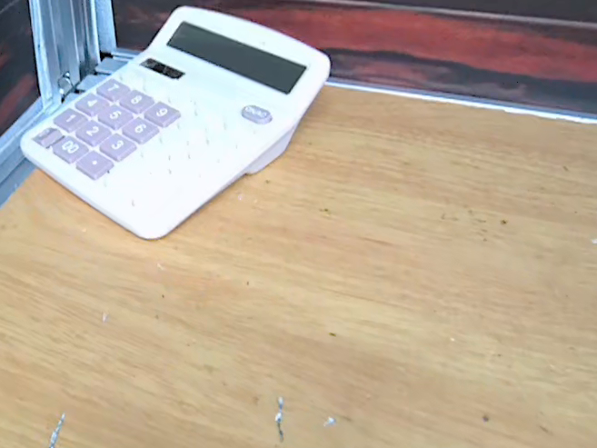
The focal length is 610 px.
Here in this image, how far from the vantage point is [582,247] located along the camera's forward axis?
1.120 feet

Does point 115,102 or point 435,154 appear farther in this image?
point 435,154

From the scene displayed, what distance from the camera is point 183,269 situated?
11.48 inches

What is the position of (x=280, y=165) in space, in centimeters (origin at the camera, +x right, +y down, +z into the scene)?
(-1.4, -3.1, 37.1)

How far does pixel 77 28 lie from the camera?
0.419 metres

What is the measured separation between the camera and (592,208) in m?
0.368

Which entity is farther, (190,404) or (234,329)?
(234,329)

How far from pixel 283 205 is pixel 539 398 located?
0.141 meters

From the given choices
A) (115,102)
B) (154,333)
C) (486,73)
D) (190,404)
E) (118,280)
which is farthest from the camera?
(486,73)

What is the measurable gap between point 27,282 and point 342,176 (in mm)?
183

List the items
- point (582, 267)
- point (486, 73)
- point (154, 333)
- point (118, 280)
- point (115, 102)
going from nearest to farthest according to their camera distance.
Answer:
point (154, 333)
point (118, 280)
point (582, 267)
point (115, 102)
point (486, 73)

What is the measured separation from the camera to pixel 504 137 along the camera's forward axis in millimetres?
419

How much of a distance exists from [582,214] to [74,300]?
0.256m

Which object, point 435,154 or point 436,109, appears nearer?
point 435,154

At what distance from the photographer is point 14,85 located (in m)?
0.385

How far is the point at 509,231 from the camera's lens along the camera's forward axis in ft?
1.133

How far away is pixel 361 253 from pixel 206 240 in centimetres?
7.4

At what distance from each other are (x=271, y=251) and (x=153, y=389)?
9.7 cm

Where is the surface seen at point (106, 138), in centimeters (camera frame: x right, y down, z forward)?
(-10.7, -4.6, 33.4)

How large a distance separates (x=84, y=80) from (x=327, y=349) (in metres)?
0.275

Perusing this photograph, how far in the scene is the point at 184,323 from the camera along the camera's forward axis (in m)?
0.266

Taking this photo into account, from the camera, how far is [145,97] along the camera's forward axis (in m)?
0.357

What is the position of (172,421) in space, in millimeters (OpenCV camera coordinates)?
(-47, 71, 226)
